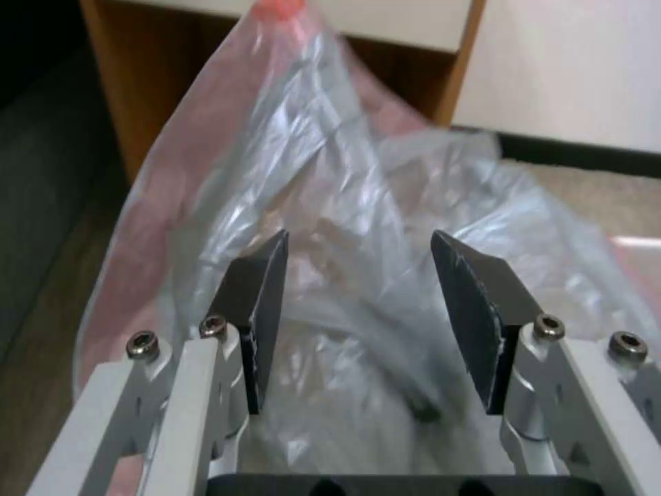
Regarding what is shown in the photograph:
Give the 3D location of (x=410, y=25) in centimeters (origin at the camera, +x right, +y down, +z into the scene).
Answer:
(7.8, -16.1, 32.3)

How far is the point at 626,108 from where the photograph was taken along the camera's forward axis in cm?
70.9

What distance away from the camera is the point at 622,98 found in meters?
0.697

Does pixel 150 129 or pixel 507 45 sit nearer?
pixel 150 129

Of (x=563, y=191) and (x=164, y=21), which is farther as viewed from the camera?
(x=563, y=191)

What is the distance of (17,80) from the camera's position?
36.6cm

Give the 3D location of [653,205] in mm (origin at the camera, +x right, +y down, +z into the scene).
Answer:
(719, -70, 734)

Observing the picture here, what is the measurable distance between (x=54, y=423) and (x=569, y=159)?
0.996 m

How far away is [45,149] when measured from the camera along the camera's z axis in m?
0.443

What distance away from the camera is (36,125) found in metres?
0.425

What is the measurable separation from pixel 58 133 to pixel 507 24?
0.761m

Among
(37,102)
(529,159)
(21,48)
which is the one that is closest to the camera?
(21,48)

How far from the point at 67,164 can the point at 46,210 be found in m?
0.064

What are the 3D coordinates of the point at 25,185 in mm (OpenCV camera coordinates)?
(-380, -58, 415)

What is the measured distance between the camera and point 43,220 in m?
0.445

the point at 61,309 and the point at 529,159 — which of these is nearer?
the point at 61,309

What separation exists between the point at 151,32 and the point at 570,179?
851 millimetres

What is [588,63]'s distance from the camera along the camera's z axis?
2.171 ft

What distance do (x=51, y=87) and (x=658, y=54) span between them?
3.419 feet

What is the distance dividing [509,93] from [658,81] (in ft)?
0.966

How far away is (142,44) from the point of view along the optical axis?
0.408 metres

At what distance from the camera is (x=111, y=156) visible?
582 mm

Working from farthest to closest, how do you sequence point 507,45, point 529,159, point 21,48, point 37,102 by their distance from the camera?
1. point 529,159
2. point 507,45
3. point 37,102
4. point 21,48
